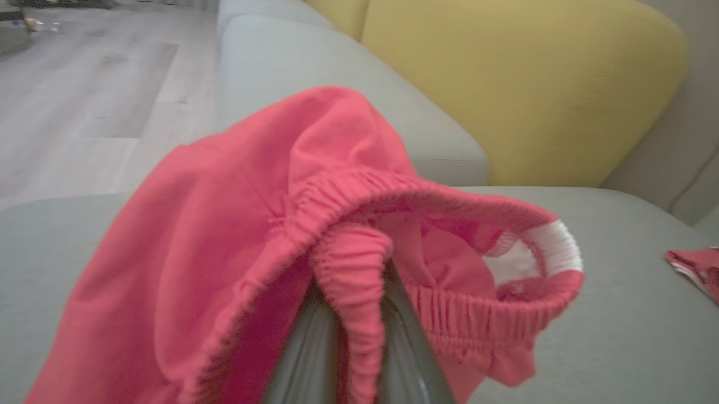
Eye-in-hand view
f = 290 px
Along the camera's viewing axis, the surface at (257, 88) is 591 mm out.
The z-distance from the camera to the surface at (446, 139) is 625 mm.
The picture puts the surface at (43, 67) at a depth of 1190 mm.
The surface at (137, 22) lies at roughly 1995 mm from the camera.
